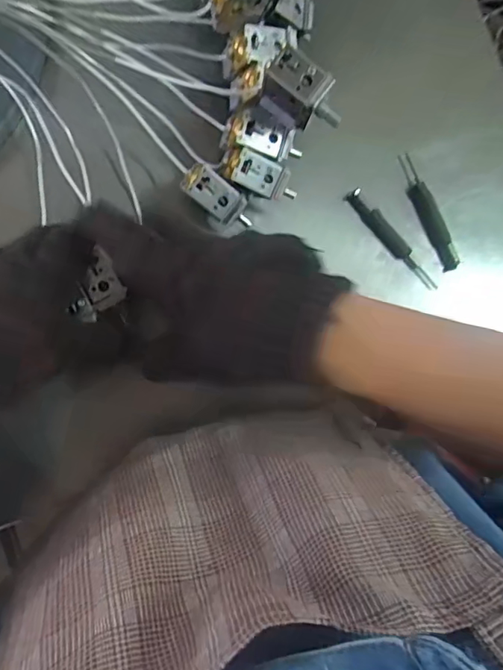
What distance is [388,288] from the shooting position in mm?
420

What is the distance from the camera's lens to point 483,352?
32.1 cm

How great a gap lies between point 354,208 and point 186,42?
0.586 feet

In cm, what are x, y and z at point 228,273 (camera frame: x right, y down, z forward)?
(-1.2, -3.2, 27.0)

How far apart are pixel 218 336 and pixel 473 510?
0.145m

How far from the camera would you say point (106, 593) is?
221 millimetres

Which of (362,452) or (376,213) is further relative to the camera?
(376,213)

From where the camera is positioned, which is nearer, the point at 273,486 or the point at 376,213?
the point at 273,486

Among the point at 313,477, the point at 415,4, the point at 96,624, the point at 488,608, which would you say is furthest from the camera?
the point at 415,4

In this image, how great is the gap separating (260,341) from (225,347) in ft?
0.061

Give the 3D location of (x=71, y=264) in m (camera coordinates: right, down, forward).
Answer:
(-0.110, -0.043, 0.320)

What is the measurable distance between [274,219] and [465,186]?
16.2cm

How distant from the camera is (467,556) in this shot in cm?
21.0

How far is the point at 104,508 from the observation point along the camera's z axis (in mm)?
269

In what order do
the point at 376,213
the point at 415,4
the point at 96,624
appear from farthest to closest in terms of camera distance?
the point at 415,4
the point at 376,213
the point at 96,624

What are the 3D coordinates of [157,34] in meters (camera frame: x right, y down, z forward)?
(-0.069, -0.222, 0.388)

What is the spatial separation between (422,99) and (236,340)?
0.316m

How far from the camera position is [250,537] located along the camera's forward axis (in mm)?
249

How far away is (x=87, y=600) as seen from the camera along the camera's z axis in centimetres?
22.2

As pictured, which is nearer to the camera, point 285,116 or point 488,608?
point 488,608

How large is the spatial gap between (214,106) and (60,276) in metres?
0.187

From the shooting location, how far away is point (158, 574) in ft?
0.763

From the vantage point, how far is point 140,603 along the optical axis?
0.219 metres
